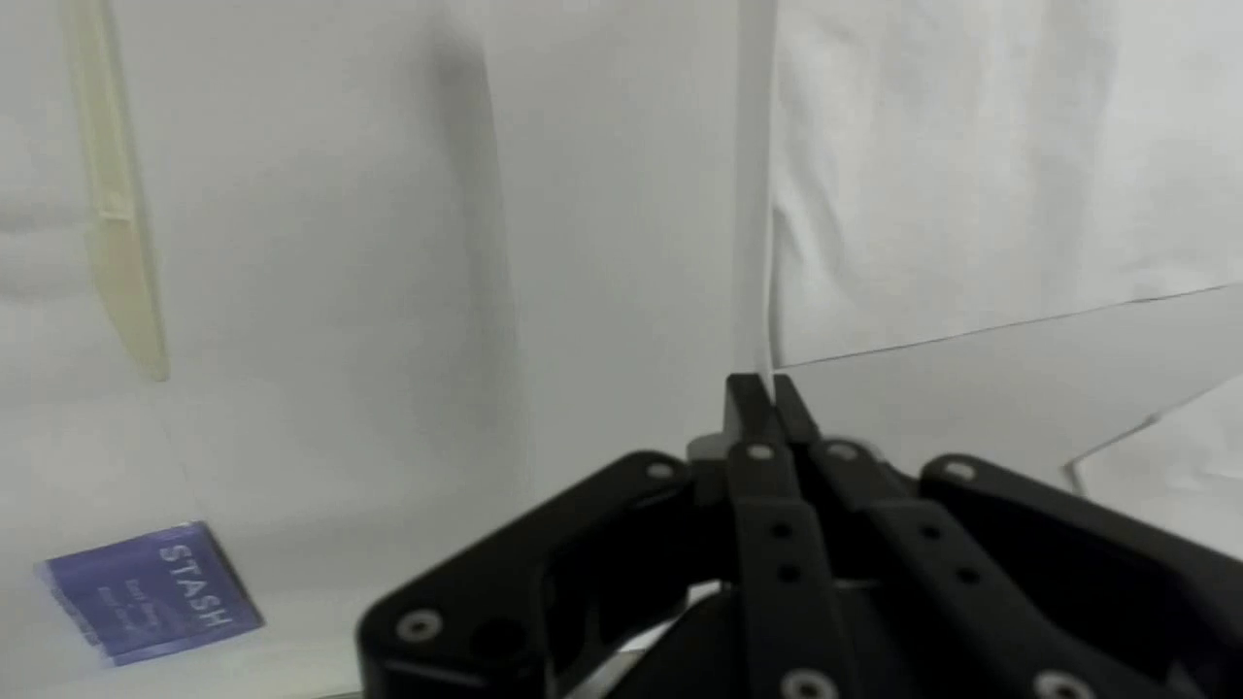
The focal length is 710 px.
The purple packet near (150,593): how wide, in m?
The width across the purple packet near (150,593) works out to 0.082 metres.
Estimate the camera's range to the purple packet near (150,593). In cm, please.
The purple packet near (150,593) appears at a camera distance of 33.6 centimetres.
